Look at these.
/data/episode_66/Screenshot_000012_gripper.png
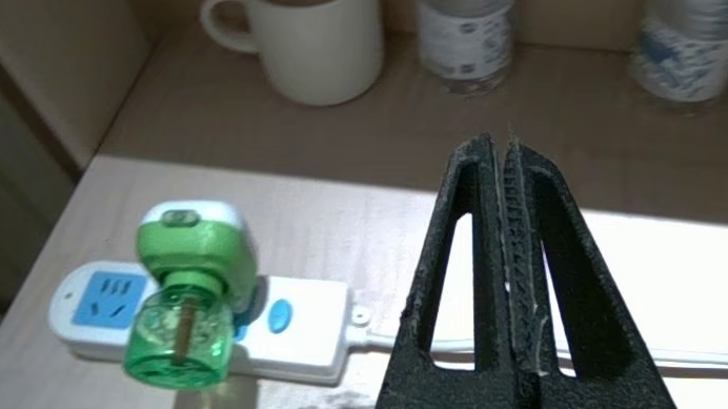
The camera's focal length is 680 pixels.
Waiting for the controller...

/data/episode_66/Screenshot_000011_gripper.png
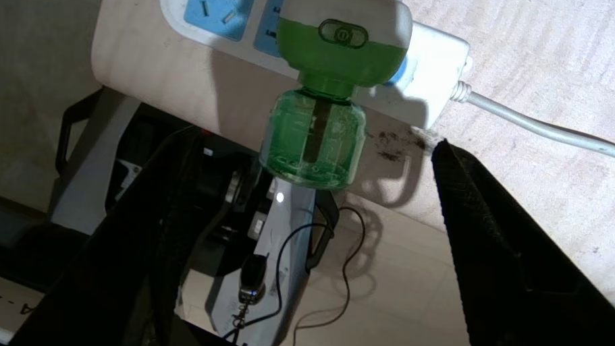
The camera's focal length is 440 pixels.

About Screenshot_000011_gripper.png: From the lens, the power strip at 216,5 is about 23 cm away.
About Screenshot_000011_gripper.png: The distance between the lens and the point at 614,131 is 26 cm.
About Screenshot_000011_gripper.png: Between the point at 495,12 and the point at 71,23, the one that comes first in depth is the point at 495,12.
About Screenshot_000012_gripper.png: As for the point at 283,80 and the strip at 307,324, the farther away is the point at 283,80.
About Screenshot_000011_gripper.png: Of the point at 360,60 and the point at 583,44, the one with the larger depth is the point at 583,44.
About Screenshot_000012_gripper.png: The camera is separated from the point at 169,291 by 34 cm.
